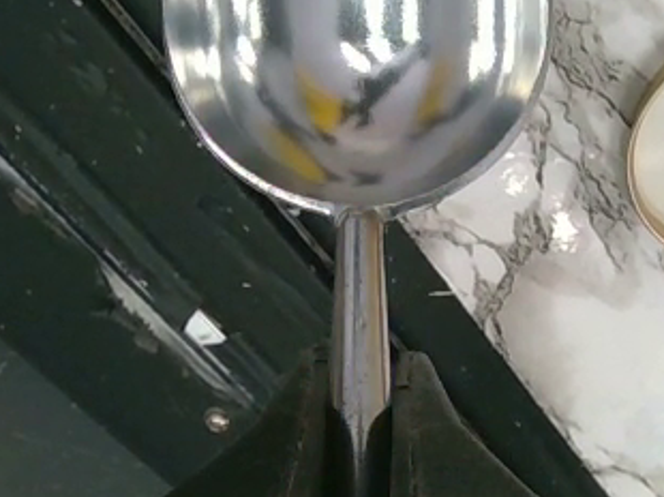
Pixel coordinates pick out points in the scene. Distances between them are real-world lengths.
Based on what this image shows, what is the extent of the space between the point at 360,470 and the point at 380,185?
0.043 meters

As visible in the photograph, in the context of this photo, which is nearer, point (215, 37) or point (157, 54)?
point (215, 37)

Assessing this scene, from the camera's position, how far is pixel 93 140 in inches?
11.37

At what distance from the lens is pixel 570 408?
32.3 cm

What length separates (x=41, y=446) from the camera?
372mm

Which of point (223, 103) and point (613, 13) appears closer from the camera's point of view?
point (223, 103)

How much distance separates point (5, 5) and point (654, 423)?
0.898 feet

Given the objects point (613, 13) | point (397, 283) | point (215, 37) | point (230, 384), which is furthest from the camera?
point (230, 384)

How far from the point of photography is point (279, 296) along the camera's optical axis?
31.4 centimetres

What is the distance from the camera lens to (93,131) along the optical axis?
0.941 ft

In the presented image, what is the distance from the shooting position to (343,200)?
0.126m

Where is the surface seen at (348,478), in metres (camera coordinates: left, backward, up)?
(-0.002, -0.095, -0.026)

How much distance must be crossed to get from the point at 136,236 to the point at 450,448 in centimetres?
22.8

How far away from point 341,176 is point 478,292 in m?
0.182

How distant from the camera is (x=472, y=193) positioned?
0.278m

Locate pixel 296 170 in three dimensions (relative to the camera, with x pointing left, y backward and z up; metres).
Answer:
(0.005, -0.127, 0.012)

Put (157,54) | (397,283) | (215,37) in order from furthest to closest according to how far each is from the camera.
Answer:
1. (397,283)
2. (157,54)
3. (215,37)

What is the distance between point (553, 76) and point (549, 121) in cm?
1.5

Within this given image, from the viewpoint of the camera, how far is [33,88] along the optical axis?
281 millimetres

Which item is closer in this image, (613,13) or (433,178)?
(433,178)

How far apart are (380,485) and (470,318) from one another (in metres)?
0.220

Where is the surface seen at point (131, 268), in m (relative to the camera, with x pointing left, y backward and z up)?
(0.072, -0.314, -0.008)

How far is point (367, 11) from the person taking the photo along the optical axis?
122mm
